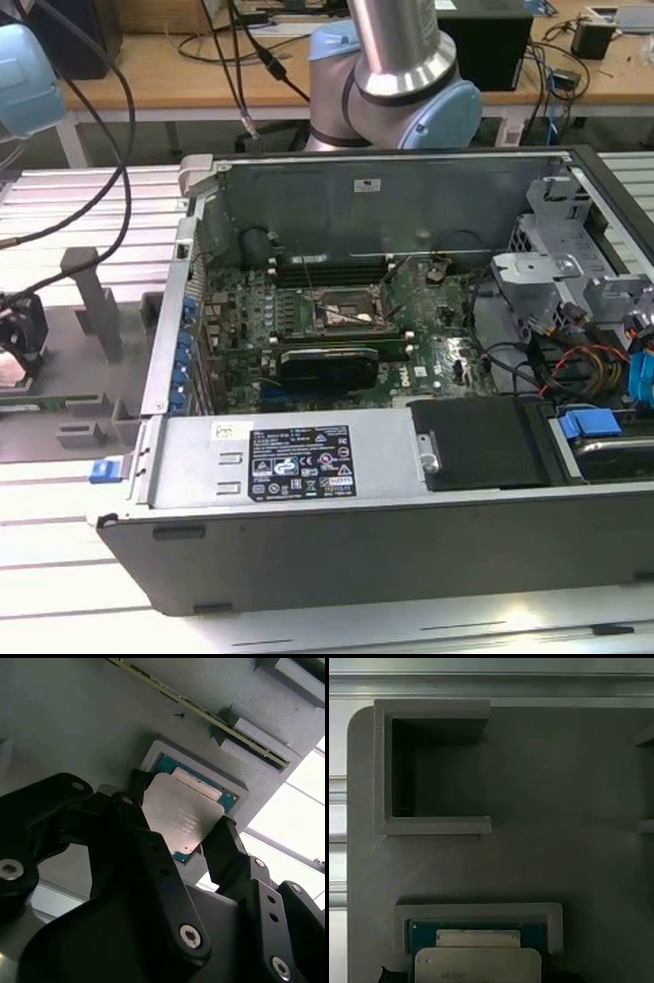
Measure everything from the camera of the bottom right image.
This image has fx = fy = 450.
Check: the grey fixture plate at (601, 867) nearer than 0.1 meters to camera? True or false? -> false
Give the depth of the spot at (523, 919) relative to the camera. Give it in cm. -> about 15.6 centimeters
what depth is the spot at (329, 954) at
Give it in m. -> about 0.162 meters
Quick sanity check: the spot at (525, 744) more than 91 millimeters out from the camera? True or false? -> true
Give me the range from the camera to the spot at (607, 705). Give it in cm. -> about 18.0 centimeters
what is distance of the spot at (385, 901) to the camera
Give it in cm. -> about 15.9 centimeters
